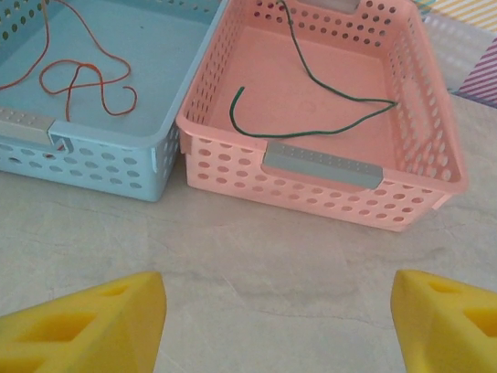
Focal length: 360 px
Which way the blue basket @ x=153, y=14 moves to reach the grey strip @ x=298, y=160, left or right in the image: right.
versus the blue basket @ x=153, y=14, the pink basket @ x=379, y=174 in camera depth: closer
To sit at the horizontal centre of the frame, the pink basket @ x=379, y=174 should move left.
For the blue basket @ x=153, y=14 versus the pink basket @ x=379, y=174 in the camera frame, the vertical direction is up.
depth from camera, the grey strip vs the blue basket @ x=153, y=14: closer
Looking at the image, the grey strip is positioned relative to the blue basket @ x=153, y=14 in this vertical direction: down.
